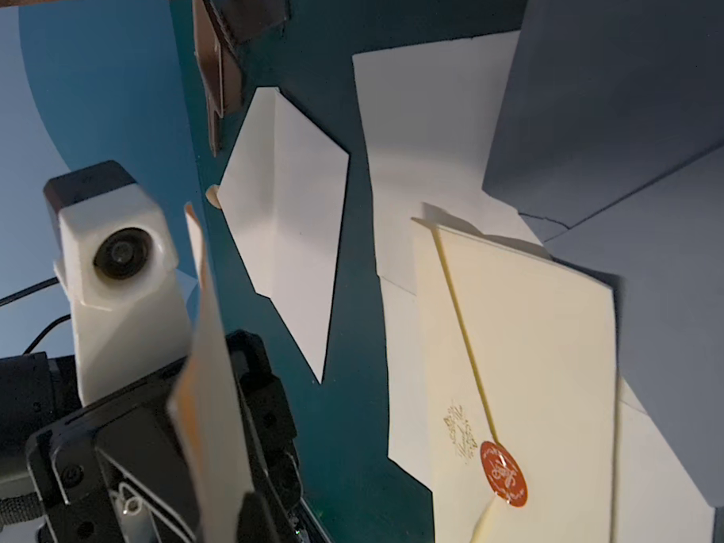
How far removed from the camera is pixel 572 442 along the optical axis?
0.844 ft

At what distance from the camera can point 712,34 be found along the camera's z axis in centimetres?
17.2

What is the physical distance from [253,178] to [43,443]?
323 mm

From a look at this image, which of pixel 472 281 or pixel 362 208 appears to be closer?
pixel 472 281

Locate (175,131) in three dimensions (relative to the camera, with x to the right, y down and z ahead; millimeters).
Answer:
(-269, -190, 725)

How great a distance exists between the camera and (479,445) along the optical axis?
0.310 m

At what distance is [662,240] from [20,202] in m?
0.712

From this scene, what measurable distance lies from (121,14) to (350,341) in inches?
20.86

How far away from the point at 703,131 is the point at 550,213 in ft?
0.195

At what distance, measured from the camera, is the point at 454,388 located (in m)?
0.315

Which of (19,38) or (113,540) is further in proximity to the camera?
(19,38)

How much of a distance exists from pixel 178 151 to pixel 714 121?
67.5 centimetres

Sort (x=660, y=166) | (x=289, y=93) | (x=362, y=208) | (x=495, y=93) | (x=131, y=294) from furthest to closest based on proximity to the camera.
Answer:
(x=289, y=93) → (x=362, y=208) → (x=495, y=93) → (x=660, y=166) → (x=131, y=294)

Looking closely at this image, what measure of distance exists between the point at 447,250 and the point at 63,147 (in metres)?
0.593

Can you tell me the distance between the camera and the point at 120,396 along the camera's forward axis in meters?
0.172

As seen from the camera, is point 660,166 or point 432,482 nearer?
point 660,166

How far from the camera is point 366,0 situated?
29.4 centimetres

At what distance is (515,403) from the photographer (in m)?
0.279

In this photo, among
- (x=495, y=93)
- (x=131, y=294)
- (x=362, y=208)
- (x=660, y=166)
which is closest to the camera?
(x=131, y=294)

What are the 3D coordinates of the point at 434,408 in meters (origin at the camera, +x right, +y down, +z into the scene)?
(0.037, 0.073, 0.337)

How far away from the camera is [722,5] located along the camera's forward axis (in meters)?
0.167

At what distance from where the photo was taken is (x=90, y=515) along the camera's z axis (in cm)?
17.7

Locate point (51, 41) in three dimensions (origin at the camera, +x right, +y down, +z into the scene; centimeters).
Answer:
(-40.2, -28.1, 60.6)
